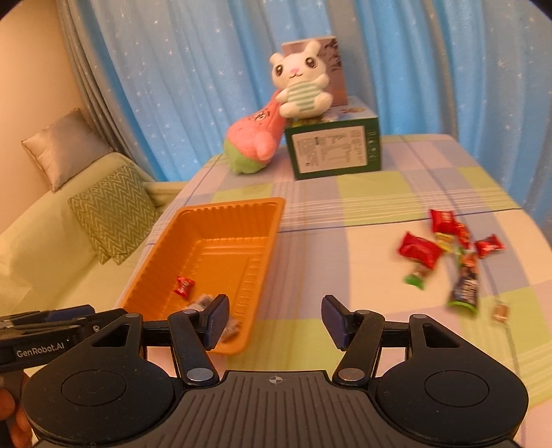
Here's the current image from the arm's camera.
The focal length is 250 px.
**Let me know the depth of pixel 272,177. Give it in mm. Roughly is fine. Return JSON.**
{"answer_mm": 626}

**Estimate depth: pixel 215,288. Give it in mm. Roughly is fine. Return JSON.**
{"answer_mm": 401}

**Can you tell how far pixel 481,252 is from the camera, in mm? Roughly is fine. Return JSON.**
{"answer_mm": 307}

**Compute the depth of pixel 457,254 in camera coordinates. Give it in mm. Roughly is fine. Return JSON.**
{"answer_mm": 329}

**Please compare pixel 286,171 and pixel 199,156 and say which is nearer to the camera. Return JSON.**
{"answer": "pixel 286,171"}

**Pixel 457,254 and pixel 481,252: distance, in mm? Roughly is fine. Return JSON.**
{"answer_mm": 44}

